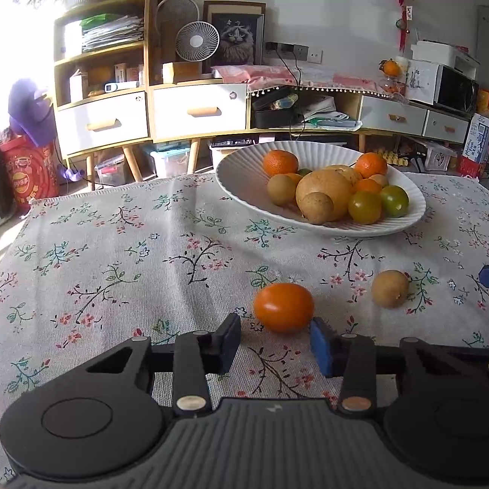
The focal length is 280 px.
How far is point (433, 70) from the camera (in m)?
1.091
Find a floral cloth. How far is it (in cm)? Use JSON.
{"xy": [158, 260], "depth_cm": 20.1}
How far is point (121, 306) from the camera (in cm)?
16.1
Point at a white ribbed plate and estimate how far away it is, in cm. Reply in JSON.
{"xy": [242, 177], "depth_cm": 27.0}
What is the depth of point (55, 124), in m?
0.792
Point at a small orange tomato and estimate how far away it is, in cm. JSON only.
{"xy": [284, 308], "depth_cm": 15.1}
